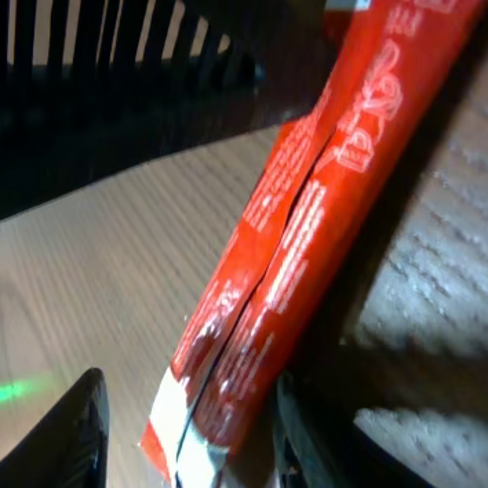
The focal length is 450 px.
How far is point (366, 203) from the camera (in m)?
0.08
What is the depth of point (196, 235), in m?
0.12
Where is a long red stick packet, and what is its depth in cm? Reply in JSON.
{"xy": [326, 175], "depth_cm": 7.6}
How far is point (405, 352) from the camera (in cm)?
7.6
